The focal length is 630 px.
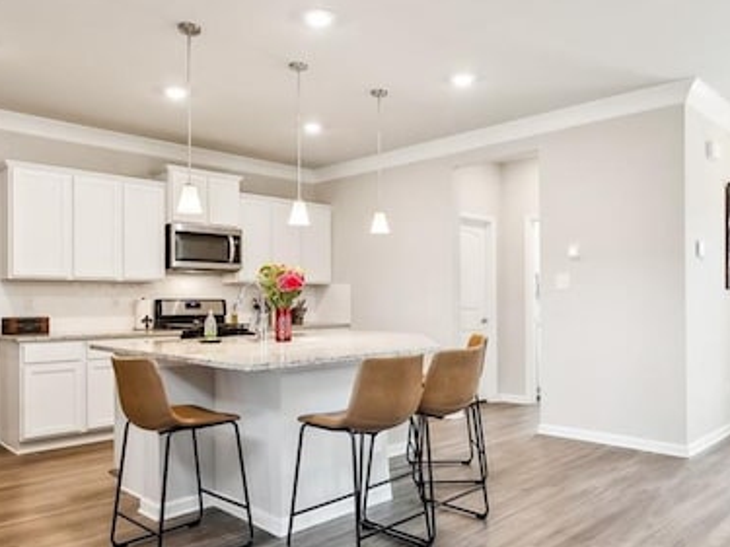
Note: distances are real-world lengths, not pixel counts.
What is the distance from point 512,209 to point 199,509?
4.94m

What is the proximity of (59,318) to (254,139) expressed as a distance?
2.35 m

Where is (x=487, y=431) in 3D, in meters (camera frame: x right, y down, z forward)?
(1.07, 1.37, 5.29)

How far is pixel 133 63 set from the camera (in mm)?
4139

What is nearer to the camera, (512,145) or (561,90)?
(561,90)

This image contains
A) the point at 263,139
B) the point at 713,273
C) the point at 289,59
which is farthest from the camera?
the point at 263,139

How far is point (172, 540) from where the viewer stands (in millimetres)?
3007

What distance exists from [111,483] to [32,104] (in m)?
3.00

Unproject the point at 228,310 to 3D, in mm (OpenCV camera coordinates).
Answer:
(-1409, 398, 6584)

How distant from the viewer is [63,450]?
16.1ft

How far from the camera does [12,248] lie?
4.99 meters

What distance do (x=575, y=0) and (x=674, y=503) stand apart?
2.76 metres

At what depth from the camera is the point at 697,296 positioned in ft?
14.8

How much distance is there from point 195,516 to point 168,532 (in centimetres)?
21

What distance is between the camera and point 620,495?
11.5ft

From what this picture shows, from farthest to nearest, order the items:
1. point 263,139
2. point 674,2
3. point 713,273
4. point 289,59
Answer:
point 263,139 → point 713,273 → point 289,59 → point 674,2

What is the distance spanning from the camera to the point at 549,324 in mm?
5136

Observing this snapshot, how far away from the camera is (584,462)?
4.22 metres

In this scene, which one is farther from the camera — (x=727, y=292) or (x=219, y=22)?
(x=727, y=292)

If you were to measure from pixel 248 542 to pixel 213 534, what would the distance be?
25cm

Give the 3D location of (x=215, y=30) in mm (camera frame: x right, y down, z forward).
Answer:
(-825, -1345, 3609)

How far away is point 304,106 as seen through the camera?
16.4 ft

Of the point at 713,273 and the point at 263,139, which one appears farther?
the point at 263,139
